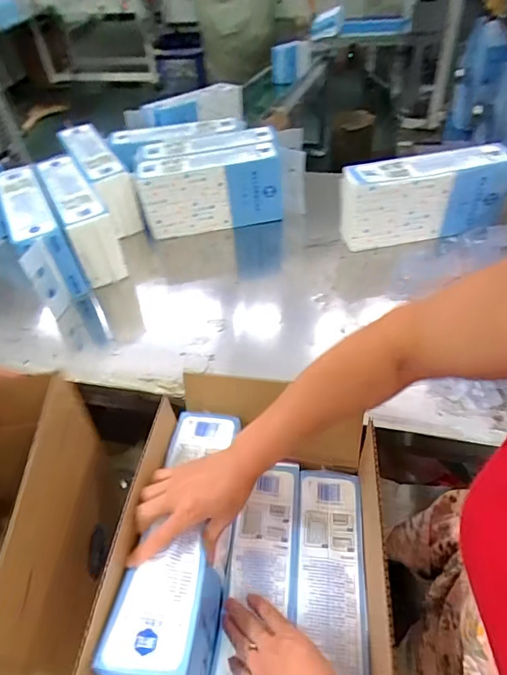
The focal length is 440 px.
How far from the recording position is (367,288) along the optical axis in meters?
0.87

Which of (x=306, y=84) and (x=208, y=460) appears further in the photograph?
(x=306, y=84)

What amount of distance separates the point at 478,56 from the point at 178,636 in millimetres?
2724

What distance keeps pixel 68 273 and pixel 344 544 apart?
666mm

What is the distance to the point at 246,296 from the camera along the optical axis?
0.90 metres

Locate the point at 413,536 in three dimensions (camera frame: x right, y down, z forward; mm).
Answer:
(232, 289, 633)

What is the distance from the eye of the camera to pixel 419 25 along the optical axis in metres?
2.15

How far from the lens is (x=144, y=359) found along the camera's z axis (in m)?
0.95

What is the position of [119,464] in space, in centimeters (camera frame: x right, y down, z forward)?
(-38.2, 36.1, 124.0)

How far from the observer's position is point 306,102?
8.387 ft

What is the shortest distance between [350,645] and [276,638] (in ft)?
0.33

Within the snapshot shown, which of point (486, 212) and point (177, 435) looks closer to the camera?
point (177, 435)

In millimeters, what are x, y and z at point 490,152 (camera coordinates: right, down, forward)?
(469, -366, 862)

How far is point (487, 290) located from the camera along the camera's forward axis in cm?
33.4

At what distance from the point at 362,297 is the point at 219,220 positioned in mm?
370

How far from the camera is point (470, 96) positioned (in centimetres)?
237.2

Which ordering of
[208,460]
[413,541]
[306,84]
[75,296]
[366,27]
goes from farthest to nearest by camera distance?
[306,84] > [366,27] > [75,296] > [413,541] > [208,460]

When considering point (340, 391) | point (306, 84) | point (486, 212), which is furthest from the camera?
point (306, 84)

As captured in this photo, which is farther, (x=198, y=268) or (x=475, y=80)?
(x=475, y=80)

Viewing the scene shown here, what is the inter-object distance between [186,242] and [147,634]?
0.77m

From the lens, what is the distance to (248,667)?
0.45m

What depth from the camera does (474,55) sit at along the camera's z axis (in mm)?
2208

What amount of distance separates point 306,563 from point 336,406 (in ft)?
0.76
